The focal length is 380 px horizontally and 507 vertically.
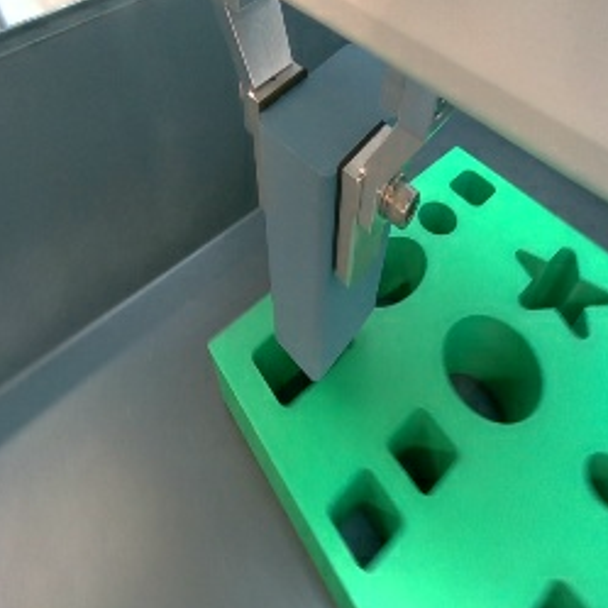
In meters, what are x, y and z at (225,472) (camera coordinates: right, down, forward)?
(-0.048, 0.078, 0.233)

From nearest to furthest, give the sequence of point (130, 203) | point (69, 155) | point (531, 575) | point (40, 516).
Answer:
point (531, 575) → point (40, 516) → point (69, 155) → point (130, 203)

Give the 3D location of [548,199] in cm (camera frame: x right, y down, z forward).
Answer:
(22.1, -7.1, 34.6)

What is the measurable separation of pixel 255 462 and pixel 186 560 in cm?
5.5

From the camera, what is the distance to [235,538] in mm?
215

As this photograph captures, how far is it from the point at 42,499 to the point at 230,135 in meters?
0.232

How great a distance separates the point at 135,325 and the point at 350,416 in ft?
0.594

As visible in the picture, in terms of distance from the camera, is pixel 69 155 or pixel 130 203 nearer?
pixel 69 155

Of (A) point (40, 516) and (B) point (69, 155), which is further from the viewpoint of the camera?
(B) point (69, 155)

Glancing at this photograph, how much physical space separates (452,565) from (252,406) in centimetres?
10.7

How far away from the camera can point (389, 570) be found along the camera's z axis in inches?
6.36

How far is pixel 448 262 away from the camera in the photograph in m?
0.244

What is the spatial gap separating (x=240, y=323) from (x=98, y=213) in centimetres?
13.0

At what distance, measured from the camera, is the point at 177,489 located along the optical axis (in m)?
0.229

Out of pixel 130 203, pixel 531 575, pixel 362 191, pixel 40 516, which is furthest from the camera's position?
pixel 130 203

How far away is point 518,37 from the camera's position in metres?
0.062

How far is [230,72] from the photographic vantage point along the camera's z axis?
289mm

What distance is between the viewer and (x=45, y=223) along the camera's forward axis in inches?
9.80

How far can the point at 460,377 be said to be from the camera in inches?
10.12

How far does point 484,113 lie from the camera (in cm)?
7.2

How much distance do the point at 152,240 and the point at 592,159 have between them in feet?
0.952

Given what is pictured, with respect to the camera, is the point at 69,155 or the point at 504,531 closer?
the point at 504,531

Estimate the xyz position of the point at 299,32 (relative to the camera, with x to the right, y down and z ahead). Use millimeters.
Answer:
(-4, -168, 312)
